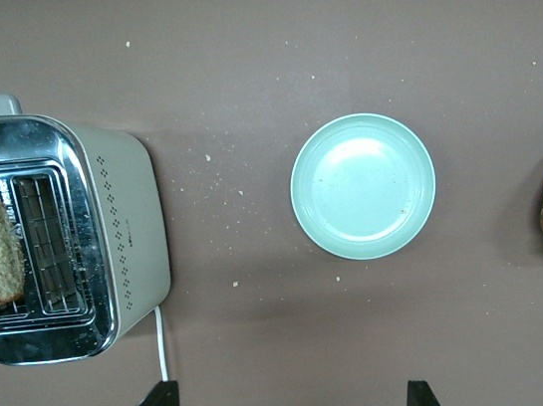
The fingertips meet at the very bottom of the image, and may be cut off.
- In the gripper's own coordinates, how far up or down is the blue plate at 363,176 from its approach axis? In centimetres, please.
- up: 12.2 centimetres
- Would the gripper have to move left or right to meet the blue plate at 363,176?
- right
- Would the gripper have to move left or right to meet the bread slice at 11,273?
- left
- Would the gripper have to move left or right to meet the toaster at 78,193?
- left
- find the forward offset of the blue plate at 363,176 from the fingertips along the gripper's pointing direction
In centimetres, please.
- approx. 38.9 centimetres
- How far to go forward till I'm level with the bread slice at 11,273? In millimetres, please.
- approx. 215 millimetres
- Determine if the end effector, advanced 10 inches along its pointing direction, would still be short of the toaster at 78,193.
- nope
